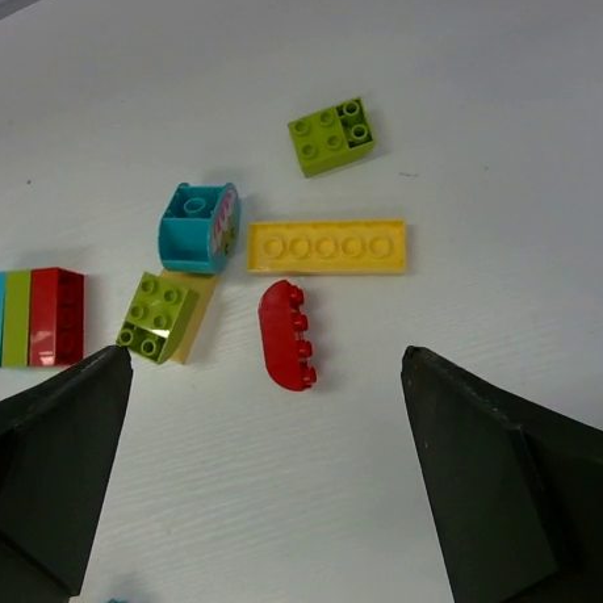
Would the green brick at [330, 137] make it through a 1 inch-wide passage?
no
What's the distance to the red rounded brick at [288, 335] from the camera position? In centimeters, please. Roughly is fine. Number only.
29
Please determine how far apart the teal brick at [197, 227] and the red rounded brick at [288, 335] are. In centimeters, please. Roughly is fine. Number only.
8
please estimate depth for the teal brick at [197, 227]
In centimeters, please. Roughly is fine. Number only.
29
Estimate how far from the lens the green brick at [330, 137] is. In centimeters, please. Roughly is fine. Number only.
31
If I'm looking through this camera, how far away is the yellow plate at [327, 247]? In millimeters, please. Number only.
313
